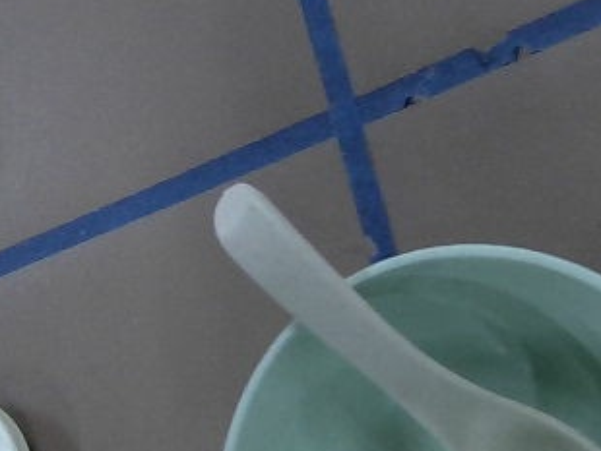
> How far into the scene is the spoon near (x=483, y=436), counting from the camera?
Approx. 9.2 inches
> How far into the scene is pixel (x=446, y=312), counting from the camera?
Approx. 9.4 inches
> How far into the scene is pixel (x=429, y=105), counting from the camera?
Approx. 11.2 inches
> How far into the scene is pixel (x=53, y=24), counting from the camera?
Approx. 14.5 inches
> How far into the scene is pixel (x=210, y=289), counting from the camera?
Approx. 12.5 inches
